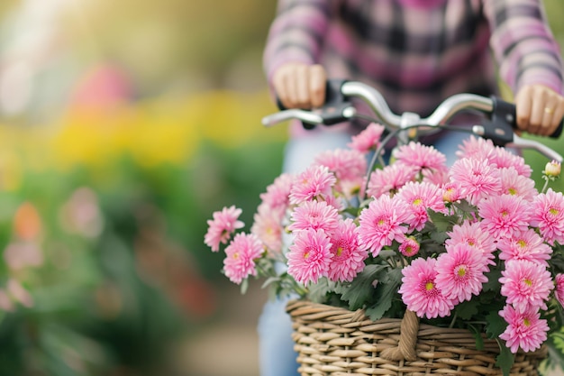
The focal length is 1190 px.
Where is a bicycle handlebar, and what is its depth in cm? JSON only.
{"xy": [424, 126], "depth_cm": 170.3}
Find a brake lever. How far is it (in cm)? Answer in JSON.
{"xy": [513, 139], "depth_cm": 174.5}
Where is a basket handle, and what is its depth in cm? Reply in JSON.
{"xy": [404, 340], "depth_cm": 146.6}
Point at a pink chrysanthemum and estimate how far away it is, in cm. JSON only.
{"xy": [346, 252], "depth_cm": 148.4}
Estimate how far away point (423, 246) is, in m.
1.500
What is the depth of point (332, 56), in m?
2.150
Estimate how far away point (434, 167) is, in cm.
161.4
